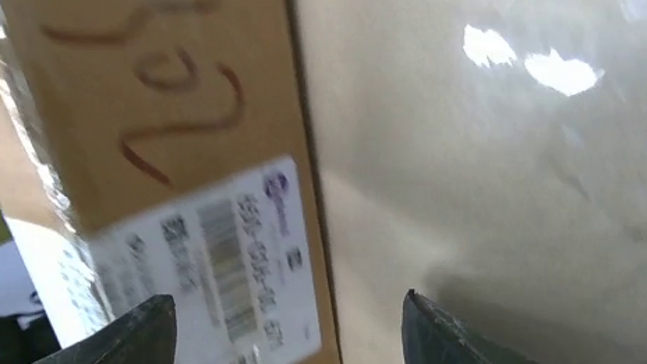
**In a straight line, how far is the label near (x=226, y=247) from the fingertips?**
2.5cm

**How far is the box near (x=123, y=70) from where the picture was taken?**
12.7cm

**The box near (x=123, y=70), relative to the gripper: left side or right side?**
left

